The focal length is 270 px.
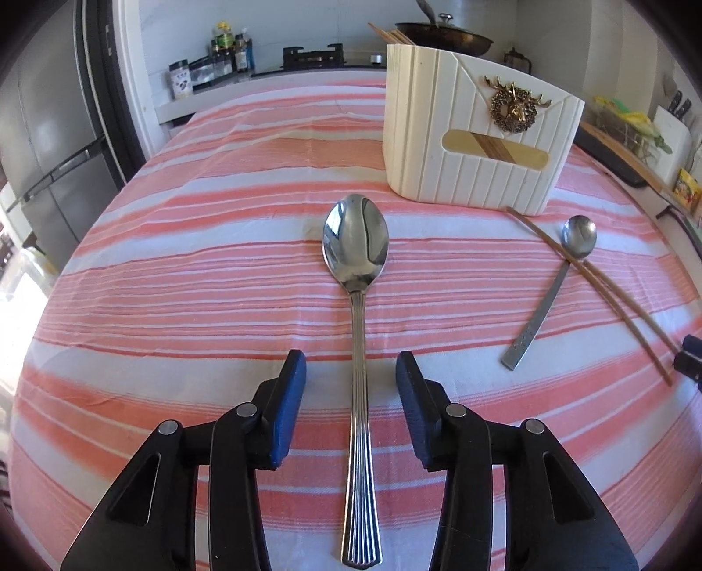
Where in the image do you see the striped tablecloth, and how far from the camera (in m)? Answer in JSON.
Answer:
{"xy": [176, 286], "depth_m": 0.157}

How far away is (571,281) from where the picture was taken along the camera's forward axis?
157 mm

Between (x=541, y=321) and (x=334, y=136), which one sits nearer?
(x=541, y=321)

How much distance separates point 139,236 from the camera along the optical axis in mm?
192

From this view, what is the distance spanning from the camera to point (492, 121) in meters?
0.144

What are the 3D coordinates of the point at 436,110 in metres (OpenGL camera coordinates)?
(0.059, 0.122, -0.147)

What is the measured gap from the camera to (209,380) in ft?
0.391

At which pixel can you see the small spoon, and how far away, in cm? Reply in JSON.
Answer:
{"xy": [549, 290], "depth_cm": 15.2}

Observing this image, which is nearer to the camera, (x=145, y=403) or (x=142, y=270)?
(x=145, y=403)

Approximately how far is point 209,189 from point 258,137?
0.138 m

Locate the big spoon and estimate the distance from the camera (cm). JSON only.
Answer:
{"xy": [358, 308], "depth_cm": 14.5}

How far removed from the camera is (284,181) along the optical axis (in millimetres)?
229

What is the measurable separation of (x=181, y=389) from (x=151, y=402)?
0.022 metres

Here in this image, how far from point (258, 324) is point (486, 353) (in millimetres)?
123

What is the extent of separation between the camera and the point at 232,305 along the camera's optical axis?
147mm

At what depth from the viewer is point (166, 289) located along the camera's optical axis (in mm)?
155

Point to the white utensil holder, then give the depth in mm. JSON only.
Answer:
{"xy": [478, 141], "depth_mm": 159}

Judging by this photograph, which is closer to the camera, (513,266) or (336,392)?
(336,392)

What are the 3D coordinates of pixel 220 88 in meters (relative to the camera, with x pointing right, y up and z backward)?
(-0.304, 0.478, -0.456)

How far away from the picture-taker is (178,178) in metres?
0.255
